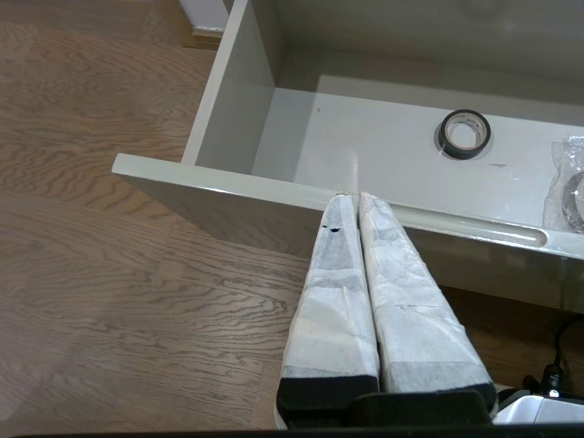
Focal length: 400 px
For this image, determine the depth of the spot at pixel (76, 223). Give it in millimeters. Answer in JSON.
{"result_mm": 1040}

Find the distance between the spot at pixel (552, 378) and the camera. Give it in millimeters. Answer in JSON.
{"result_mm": 568}

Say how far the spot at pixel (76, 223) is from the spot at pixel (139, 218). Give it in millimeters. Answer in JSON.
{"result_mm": 170}

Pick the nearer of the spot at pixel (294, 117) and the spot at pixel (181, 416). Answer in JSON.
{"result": "spot at pixel (294, 117)"}

